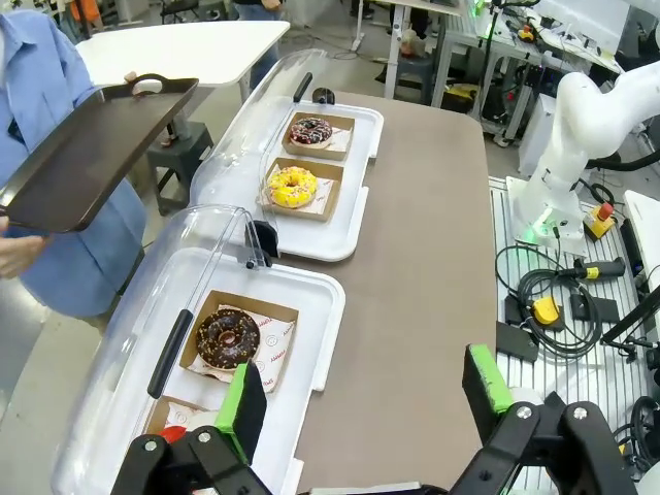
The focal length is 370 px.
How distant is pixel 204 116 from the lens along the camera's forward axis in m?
2.57

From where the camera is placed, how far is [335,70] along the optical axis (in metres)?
3.17

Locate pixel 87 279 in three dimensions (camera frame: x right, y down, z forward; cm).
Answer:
(-54.4, 6.3, 71.8)

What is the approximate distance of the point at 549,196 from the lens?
0.78m

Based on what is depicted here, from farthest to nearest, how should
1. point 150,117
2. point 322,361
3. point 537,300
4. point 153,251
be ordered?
point 537,300, point 150,117, point 322,361, point 153,251

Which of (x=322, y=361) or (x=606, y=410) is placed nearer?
(x=322, y=361)

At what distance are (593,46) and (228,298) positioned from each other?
7.983 feet

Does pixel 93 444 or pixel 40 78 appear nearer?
pixel 93 444

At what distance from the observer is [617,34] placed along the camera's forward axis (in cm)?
137.6

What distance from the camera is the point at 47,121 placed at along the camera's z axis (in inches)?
21.26

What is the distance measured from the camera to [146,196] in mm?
1905

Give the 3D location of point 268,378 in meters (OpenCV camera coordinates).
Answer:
(-0.084, 0.177, 0.497)

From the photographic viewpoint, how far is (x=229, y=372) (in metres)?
0.48

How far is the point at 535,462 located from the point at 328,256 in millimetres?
524

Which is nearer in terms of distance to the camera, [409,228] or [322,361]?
[322,361]

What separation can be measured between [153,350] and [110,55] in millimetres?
1531

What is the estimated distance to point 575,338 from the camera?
68.9cm

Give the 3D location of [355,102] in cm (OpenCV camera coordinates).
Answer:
(6.9, -39.4, 93.1)

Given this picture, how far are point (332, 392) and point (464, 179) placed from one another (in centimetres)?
52.8

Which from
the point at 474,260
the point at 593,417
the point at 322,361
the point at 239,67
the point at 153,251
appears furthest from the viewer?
the point at 239,67

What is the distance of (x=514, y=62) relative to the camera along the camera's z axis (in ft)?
7.23

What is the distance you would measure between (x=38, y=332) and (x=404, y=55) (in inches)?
110.53

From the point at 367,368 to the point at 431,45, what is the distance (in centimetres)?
277.7
